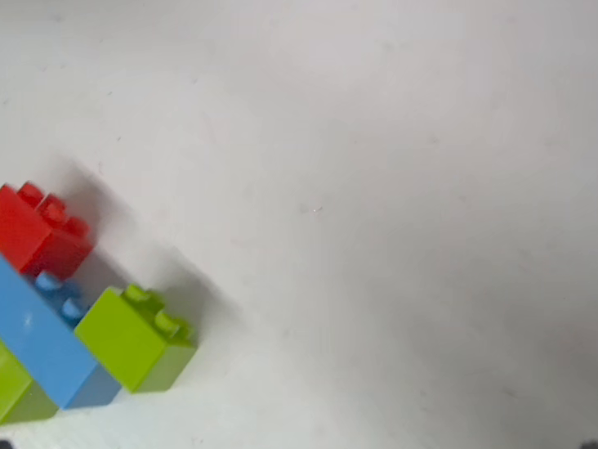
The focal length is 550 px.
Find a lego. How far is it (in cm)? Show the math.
Position in the image: (29, 226)
Edge pixels: (9, 262), (62, 202)
Apparent size = sqrt((62 - 9)^2 + (262 - 202)^2) = 80 px
True size ≈ 3.0 cm
Depth = focal length * true size / apparent size = 550 * 3.0 / 80 = 20.6 cm
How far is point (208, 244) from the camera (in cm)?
23.0
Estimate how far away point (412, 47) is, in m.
0.243
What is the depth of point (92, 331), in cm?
19.4
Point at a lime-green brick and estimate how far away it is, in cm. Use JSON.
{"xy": [132, 335], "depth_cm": 19.2}
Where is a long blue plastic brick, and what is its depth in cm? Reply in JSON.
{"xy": [29, 312], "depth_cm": 19.9}
